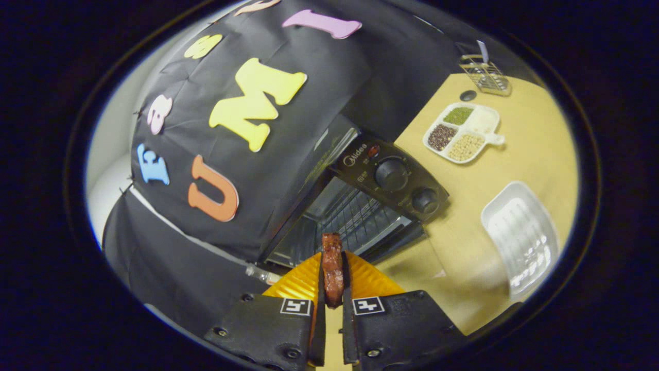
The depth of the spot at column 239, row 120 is 493 mm.
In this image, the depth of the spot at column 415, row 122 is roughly 433 mm.
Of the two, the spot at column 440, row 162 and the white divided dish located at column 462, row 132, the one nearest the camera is the white divided dish located at column 462, row 132.
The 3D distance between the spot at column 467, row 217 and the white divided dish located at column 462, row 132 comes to 193 mm.
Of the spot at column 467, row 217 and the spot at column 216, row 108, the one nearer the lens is the spot at column 467, row 217.
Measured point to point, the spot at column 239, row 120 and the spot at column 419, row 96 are 676 mm apart.
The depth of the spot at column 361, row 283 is 90 mm.
